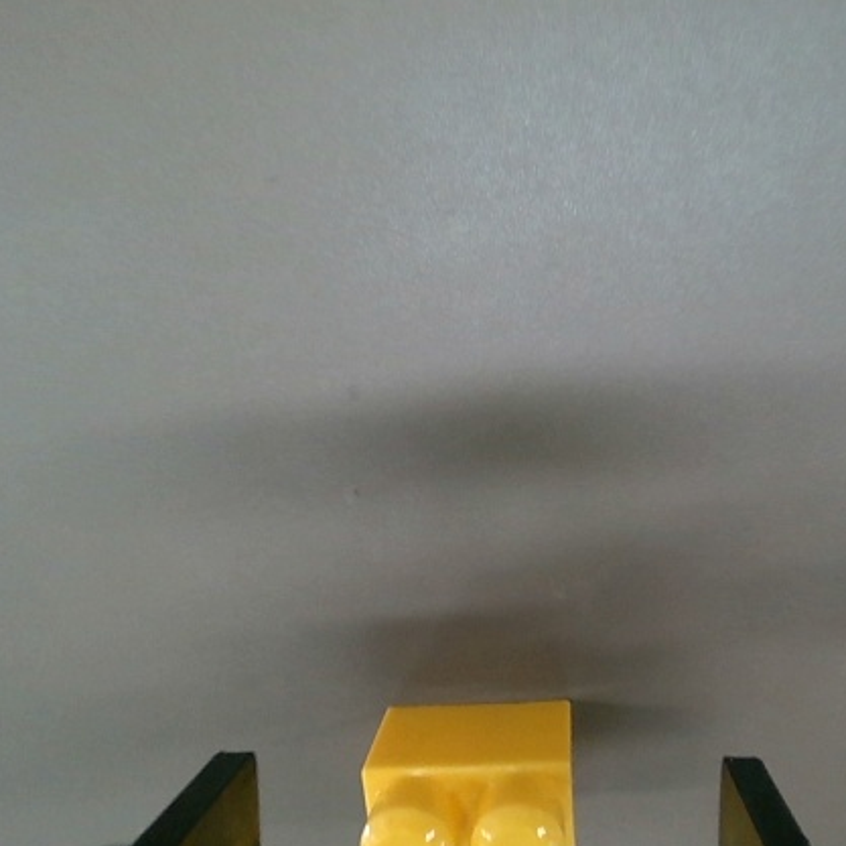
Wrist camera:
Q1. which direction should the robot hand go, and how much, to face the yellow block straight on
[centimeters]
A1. left: 1.4; down: 3.3

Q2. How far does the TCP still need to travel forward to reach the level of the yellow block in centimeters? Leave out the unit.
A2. 6.6

